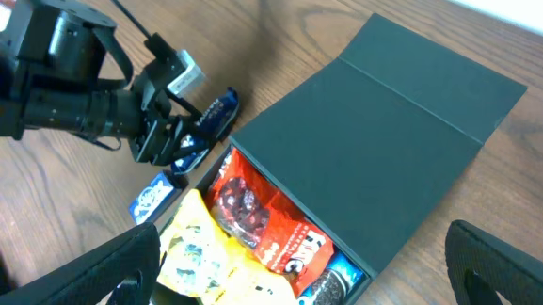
Q1. I need the image direction: is the lid up or down from the yellow packet in this shot? Format: JSON
A1. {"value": "up"}

Q2. Find the lid in the image. Is the yellow packet to the right or left of it? Format: JSON
A2. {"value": "left"}

